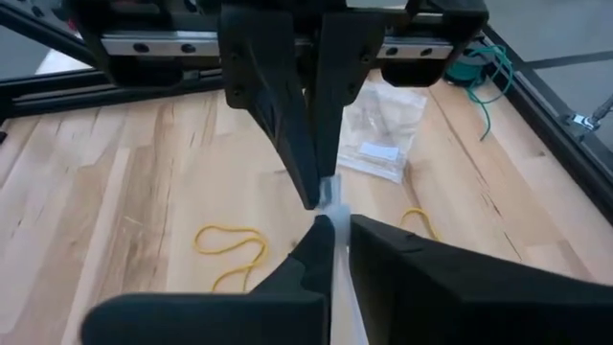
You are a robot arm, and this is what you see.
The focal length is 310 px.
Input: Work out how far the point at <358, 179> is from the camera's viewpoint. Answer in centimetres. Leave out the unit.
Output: 36.0
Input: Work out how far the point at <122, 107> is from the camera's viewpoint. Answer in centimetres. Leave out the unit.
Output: 45.7
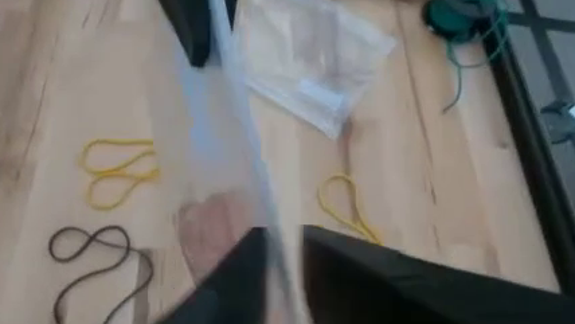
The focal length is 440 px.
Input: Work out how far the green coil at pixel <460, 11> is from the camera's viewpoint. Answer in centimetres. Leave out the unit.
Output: 49.6
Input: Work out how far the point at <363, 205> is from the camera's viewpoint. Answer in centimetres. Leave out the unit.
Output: 39.2
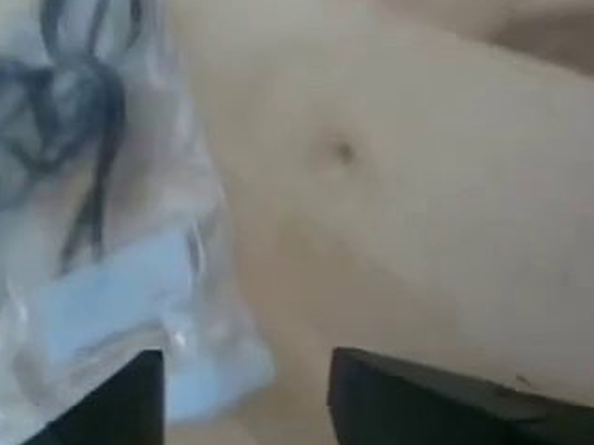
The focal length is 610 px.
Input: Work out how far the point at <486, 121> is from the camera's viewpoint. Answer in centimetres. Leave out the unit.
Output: 11.3
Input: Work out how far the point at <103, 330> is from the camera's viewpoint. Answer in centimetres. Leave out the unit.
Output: 14.9
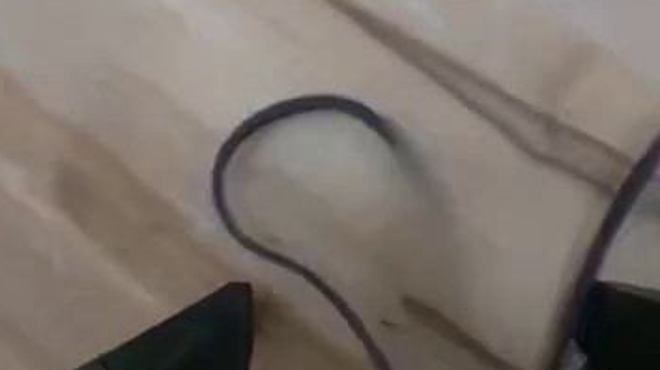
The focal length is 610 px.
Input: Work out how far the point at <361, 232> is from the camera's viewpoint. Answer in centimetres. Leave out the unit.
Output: 10.3
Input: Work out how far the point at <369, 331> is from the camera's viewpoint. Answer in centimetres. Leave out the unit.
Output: 10.2
